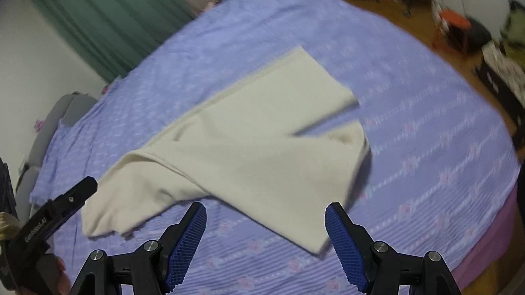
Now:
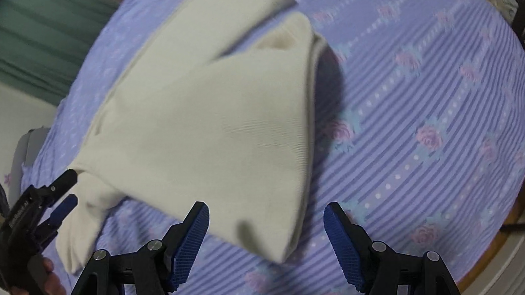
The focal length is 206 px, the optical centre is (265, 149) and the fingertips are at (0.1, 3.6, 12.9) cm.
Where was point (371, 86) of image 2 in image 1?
[384, 176]
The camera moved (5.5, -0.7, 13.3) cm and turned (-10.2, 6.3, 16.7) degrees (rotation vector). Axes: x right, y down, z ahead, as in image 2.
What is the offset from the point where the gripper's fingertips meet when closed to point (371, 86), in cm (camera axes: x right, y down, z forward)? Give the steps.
Same point in image 1: (384, 176)
Lens distortion: too large to triangulate
Depth: about 13.4 cm
Right of the camera: about 7.9 cm
Down from the camera: about -4.7 cm
From the fingertips = (right, down, depth) - fingertips = (7.9, -4.7, 13.4) - (0.1, 3.6, 12.9) = (7.8, -8.3, 0.5) cm
Between the fingers? no
